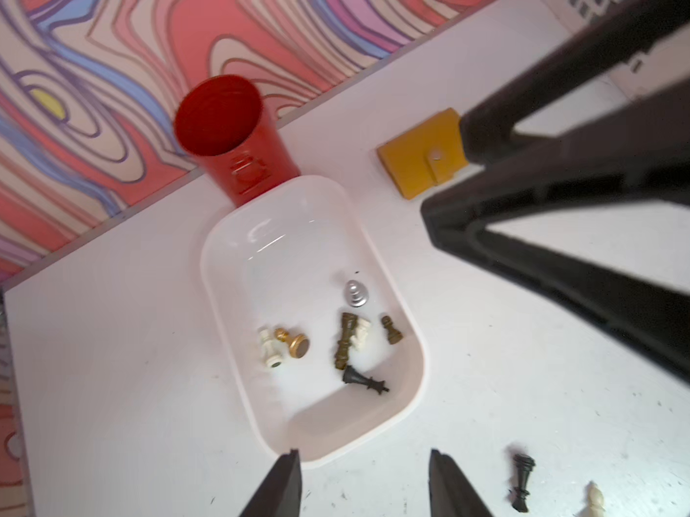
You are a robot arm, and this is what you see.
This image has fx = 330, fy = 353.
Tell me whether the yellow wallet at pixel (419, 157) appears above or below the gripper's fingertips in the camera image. above
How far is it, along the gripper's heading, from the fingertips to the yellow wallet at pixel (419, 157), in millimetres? about 347 millimetres
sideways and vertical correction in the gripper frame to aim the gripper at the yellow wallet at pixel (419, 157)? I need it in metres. 0.068 metres to the right; 0.041 metres up
